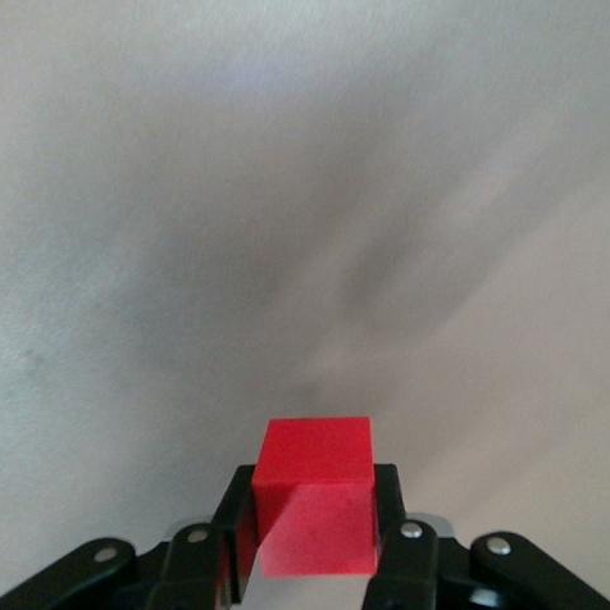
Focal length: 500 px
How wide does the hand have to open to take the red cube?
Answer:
approximately 3.4 centimeters
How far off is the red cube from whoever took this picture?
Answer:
approximately 14.0 centimeters
